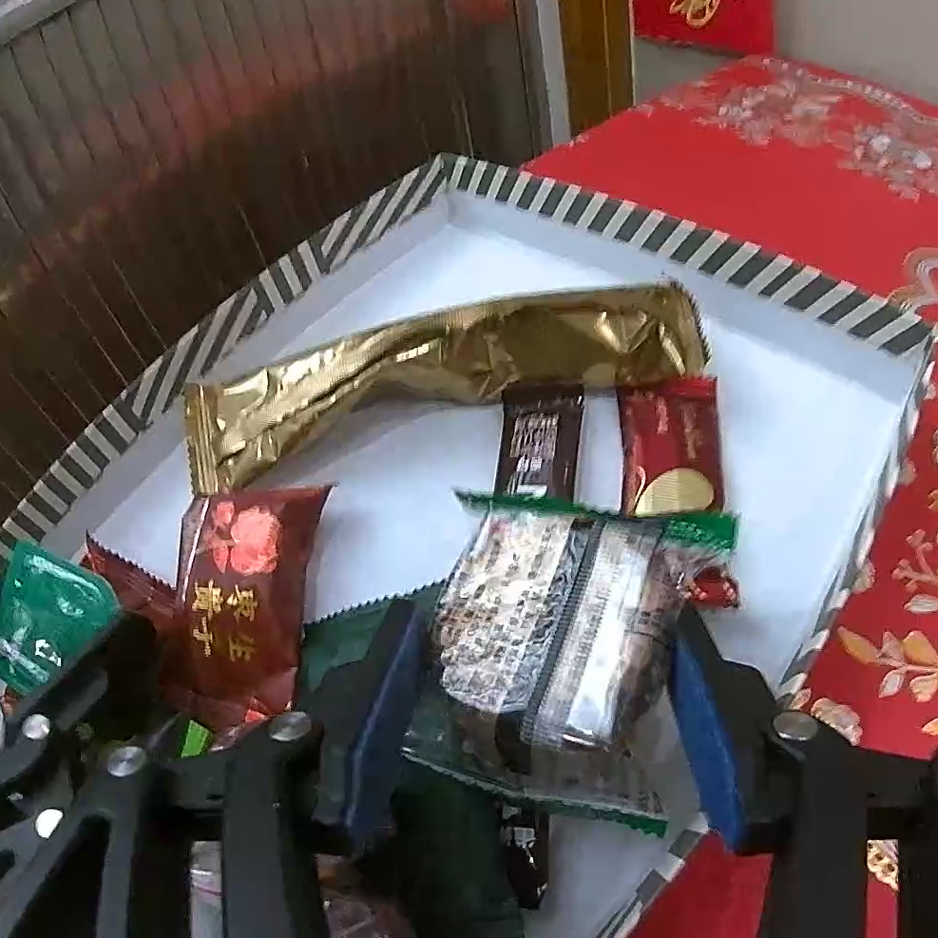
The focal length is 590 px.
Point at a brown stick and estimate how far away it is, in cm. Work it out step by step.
Pixel: (540, 435)
Edge pixels: (501, 437), (580, 445)
Size in pixels = sqrt((580 - 501)^2 + (445 - 437)^2) = 79 px
True size ≈ 2.4 cm
Distance from the camera = focal length * true size / size in pixels = 590 * 2.4 / 79 = 17.9 cm
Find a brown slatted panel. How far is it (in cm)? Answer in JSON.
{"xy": [74, 198], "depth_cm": 26.6}
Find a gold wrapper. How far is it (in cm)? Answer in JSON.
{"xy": [435, 378], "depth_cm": 18.2}
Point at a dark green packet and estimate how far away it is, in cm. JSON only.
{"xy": [454, 893], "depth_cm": 9.9}
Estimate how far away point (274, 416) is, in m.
0.17
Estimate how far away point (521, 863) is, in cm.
10.8
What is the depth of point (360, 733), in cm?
7.2
